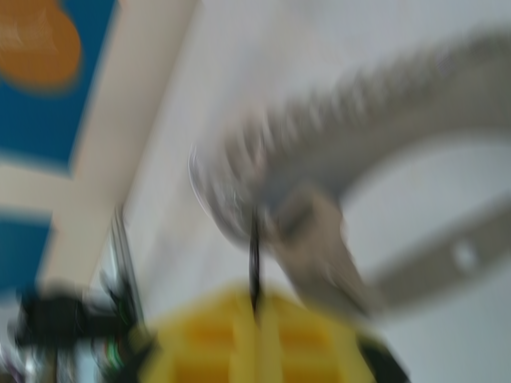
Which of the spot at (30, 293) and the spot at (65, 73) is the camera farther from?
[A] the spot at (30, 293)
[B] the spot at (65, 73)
B
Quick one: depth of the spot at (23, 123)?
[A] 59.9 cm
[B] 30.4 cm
A
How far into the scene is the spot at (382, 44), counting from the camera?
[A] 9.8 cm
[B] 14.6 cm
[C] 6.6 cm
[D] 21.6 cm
D
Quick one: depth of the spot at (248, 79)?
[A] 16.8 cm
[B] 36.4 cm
B
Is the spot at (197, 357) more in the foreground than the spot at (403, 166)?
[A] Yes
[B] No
A
